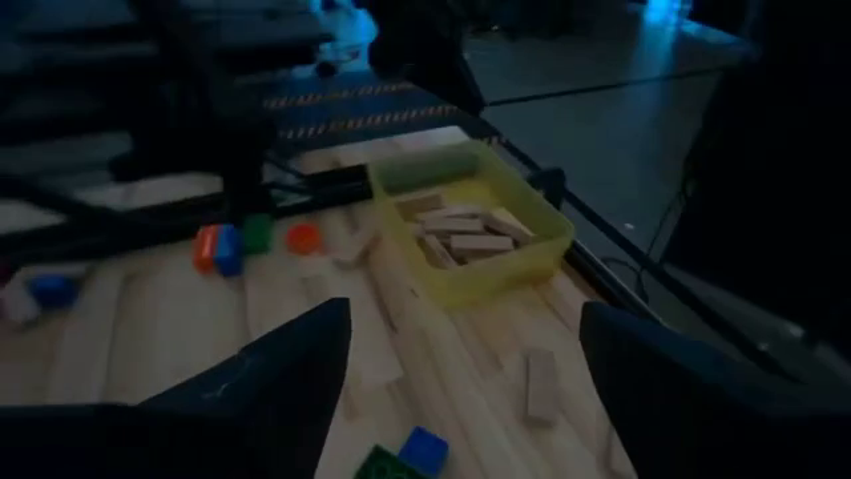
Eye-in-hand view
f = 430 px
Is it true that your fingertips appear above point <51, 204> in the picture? No.
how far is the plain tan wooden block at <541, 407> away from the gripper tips Distance from the claw tips to the plain tan wooden block at <541, 407> is estimated at 32.1 cm.
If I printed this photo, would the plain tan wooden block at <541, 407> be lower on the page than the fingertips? Yes.
